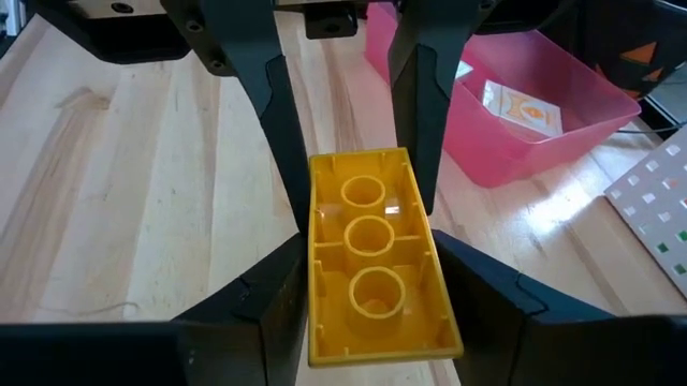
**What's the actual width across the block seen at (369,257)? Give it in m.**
0.031 meters.

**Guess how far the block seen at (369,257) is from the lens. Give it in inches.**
3.5 inches.

